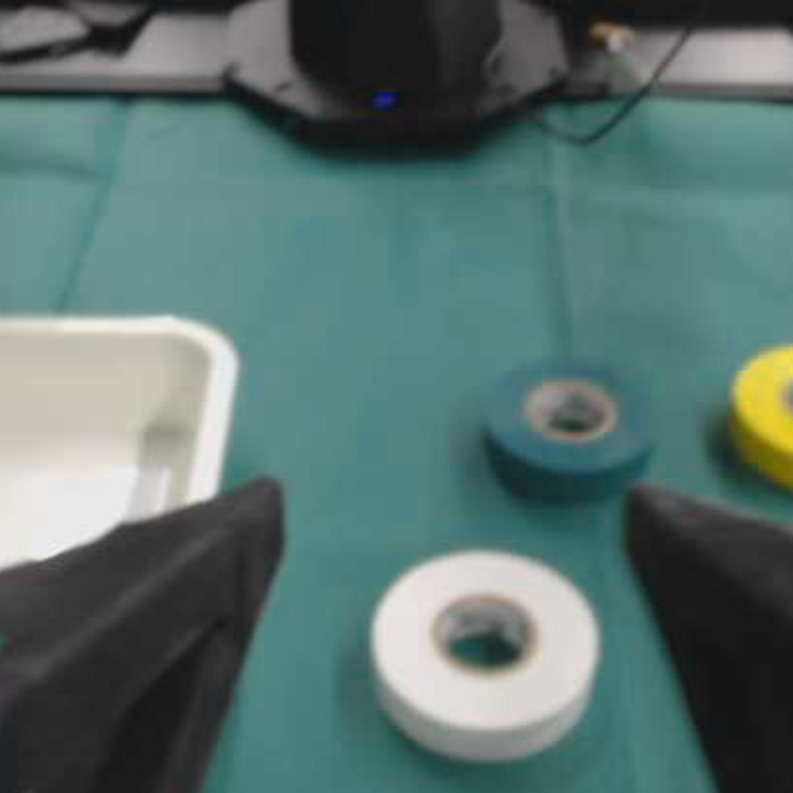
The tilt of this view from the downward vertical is 50 degrees.
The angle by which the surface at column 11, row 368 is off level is 75 degrees.
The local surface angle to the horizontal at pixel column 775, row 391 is 3 degrees.
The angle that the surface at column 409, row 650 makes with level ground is 1 degree.
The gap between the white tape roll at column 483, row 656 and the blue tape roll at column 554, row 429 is 0.050 metres.
